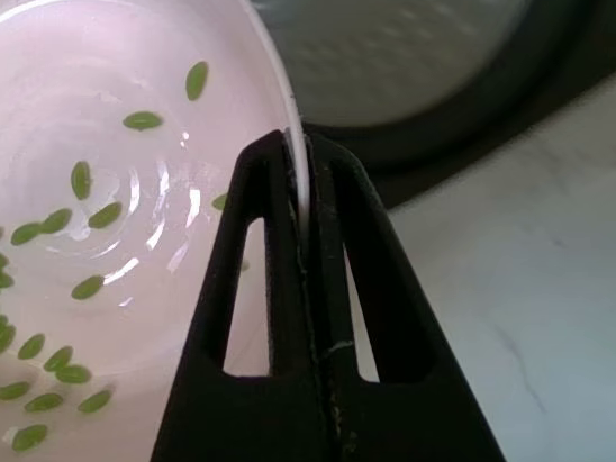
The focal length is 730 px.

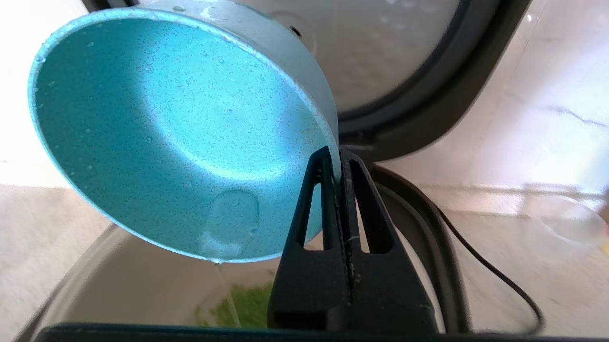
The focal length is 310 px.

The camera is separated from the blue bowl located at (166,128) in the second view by 16.1 cm.
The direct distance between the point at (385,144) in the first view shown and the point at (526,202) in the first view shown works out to 18.1 cm.
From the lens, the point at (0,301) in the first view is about 17.4 cm away.
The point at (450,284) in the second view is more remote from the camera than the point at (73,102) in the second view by 10.8 cm.
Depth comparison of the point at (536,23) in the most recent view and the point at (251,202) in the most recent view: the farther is the point at (536,23) in the most recent view.
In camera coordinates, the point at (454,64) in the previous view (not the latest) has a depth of 29.7 cm.
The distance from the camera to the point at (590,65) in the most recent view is 31.5 cm.
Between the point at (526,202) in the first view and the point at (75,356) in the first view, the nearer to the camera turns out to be the point at (75,356) in the first view.
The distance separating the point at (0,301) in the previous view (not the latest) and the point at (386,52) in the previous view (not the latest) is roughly 19.7 cm.
